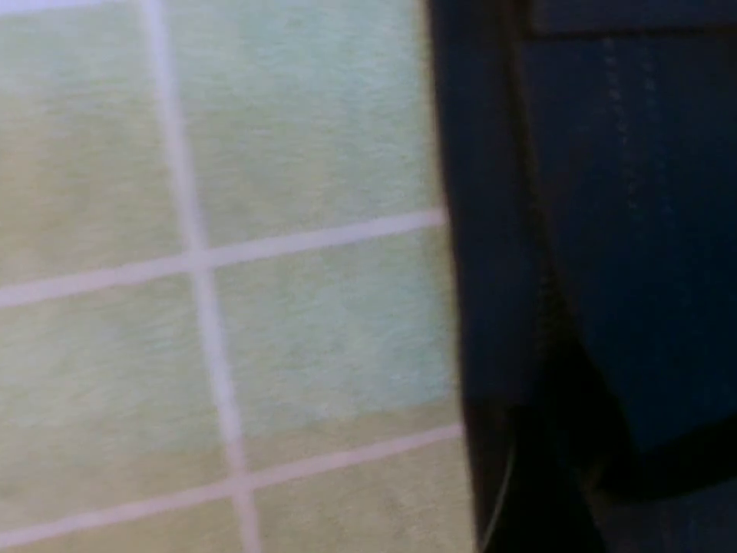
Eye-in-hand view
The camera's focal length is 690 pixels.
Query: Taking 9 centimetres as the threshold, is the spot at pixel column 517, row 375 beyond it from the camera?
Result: yes
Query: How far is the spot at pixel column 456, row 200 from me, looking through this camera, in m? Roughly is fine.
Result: 0.11 metres
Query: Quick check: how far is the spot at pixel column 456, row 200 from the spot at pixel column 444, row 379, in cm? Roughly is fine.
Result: 3 centimetres
